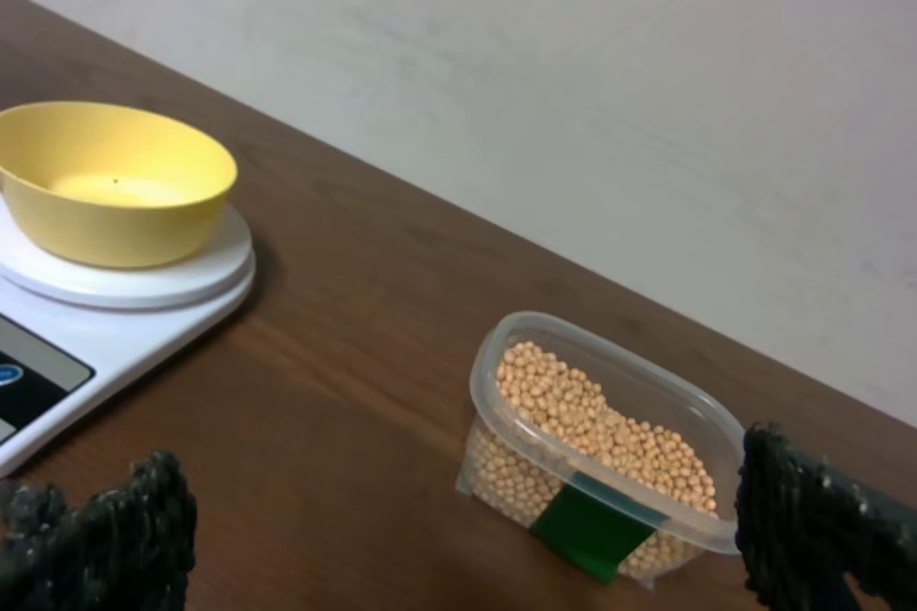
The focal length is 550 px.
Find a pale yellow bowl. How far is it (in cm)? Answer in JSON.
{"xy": [112, 177], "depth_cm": 33.8}
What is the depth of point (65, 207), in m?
0.25
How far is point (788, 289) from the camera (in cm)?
55.9
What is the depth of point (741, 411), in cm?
47.3
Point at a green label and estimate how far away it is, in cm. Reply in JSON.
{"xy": [581, 526], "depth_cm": 26.7}
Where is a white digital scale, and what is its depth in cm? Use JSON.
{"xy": [41, 330], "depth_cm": 26.1}
